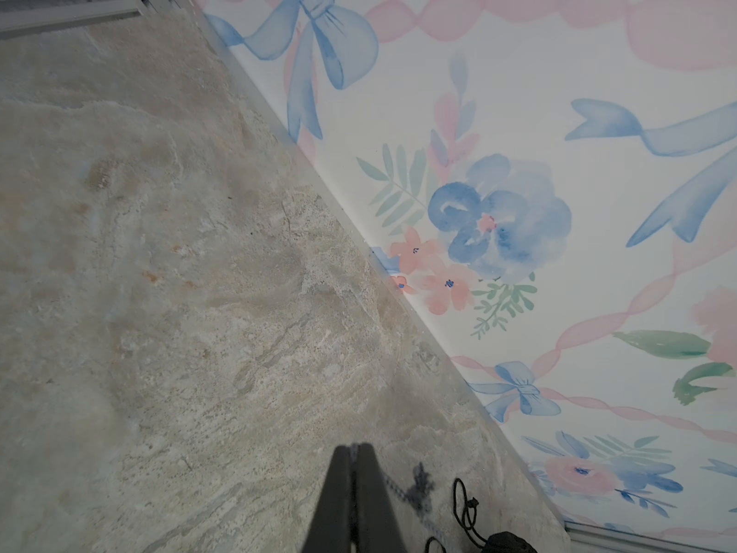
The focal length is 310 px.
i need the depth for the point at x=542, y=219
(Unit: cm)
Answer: 34.5 cm
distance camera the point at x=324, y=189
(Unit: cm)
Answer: 37.3 cm
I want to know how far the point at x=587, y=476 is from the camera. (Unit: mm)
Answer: 618 mm
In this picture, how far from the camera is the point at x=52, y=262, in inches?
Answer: 6.8 in
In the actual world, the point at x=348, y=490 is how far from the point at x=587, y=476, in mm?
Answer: 762 mm
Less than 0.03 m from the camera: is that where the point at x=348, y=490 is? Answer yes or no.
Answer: no
